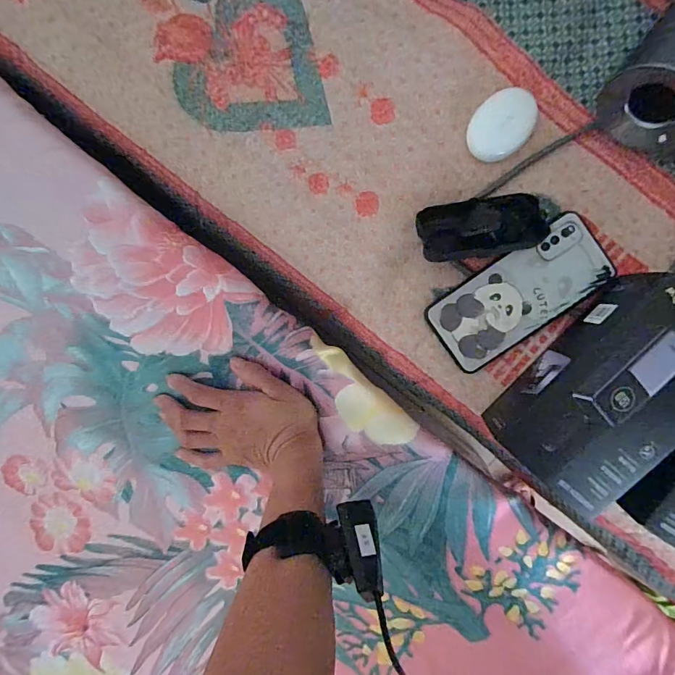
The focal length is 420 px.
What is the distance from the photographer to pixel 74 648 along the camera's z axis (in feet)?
1.60

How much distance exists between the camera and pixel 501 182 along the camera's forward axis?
1.267 ft

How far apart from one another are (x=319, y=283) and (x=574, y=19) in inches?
12.59

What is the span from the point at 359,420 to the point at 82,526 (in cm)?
32.7

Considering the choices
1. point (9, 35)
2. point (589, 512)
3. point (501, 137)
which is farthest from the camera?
point (9, 35)

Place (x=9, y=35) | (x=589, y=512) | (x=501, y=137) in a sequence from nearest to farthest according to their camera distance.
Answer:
(x=589, y=512) → (x=501, y=137) → (x=9, y=35)

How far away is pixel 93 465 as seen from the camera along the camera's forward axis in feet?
1.44

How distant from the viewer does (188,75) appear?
38.8 cm

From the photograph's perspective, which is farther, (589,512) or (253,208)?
(253,208)

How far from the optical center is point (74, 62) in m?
0.40

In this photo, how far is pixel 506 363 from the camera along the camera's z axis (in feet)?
1.32

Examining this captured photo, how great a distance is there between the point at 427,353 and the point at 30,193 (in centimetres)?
41.6

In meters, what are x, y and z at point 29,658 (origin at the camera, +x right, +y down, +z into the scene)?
(-0.373, 0.389, 0.502)

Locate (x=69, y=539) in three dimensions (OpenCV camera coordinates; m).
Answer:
(-0.294, 0.221, 0.455)

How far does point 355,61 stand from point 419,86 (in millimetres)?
61

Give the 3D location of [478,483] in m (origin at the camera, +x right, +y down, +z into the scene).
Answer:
(0.135, 0.140, 0.397)

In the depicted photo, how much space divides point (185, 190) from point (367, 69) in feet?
0.70

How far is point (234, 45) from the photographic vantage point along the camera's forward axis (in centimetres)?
37.8

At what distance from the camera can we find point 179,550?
448mm

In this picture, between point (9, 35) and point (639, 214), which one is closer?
point (639, 214)

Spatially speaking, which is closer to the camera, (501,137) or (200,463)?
(501,137)

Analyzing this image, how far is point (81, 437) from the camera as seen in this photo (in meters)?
0.43

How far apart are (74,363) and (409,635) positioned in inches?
17.51
